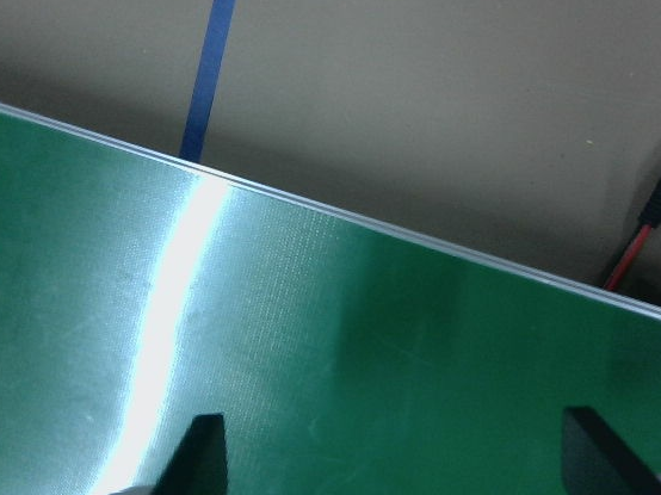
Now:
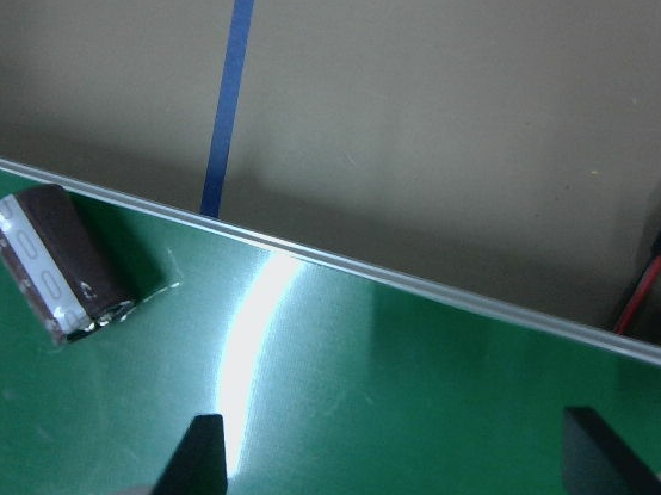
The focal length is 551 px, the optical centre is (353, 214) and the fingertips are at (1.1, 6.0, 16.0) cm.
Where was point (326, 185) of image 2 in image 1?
[315, 141]
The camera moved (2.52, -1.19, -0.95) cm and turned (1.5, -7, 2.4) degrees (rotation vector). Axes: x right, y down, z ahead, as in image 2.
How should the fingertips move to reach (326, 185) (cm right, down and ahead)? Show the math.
In image 1: (315, 141)
Lens distortion: small
Without the rotation = (315, 141) rotated by (-1.5, 7, -2.4) degrees = (380, 156)
Shift in x = 380 − 326 = 54 px
Pixels from centre = 380 − 353 = 27 px
Depth = (focal length × move right − pixels from centre × move ahead) / shift = (551 × 2.52 − 27 × (-0.95)) / 54 = (1388.52 − (-25.65)) / 54 = 1414.17 / 54 = 26.2 cm
Right of the camera = (x − centre x) × depth / focal length = (326 − 353) × 26.2 / 551 = -1.3 cm
Down from the camera = (y − centre y) × depth / focal length = (185 − 214) × 26.2 / 551 = -1.4 cm
From the fingertips = (right, down, depth) − fingertips = (-1.3, -1.4, 26.2) − (1.1, 6.0, 16.0) = (-2.4, -7.4, 10.2) cm
Between the fingers? no
